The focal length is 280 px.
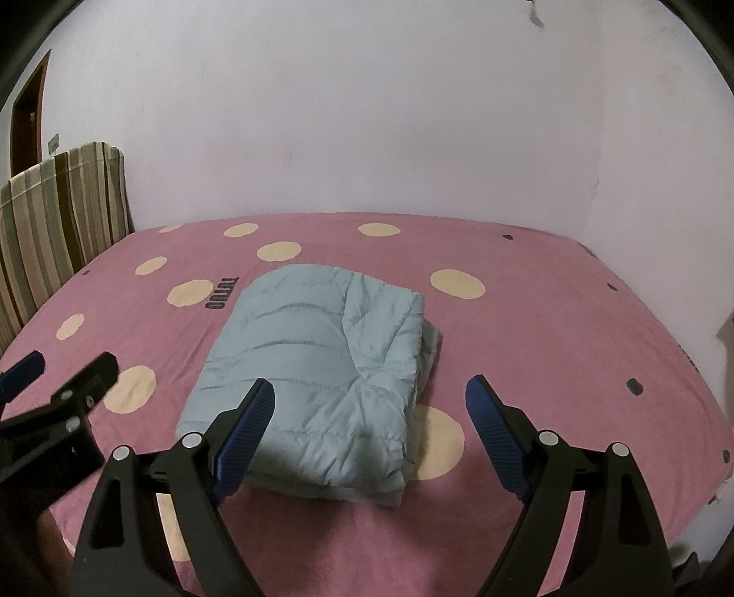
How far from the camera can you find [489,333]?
0.40 m

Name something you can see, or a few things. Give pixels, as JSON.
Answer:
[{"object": "striped headboard", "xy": [59, 206]}, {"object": "pale blue quilted jacket", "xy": [321, 372]}]

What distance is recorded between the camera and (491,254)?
0.64 metres

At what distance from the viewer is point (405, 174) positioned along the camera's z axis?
2.472 feet

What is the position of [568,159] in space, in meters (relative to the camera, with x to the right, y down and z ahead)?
(0.650, -0.499, 0.663)

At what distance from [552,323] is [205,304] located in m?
0.61

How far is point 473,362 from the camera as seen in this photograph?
348 millimetres

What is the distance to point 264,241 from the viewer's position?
65.1 centimetres

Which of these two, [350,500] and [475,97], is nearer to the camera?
[350,500]

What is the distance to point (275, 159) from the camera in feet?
2.36

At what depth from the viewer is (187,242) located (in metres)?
0.67

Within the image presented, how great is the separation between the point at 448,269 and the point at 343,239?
0.843 ft

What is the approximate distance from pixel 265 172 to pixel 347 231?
0.35 metres

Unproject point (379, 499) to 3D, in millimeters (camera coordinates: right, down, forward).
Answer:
(5, 142, 176)

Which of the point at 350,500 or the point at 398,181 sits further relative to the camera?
the point at 398,181

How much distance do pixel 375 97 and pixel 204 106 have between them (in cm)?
53.5

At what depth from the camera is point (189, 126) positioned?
0.62 metres

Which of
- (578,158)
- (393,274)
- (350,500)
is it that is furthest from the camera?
(578,158)
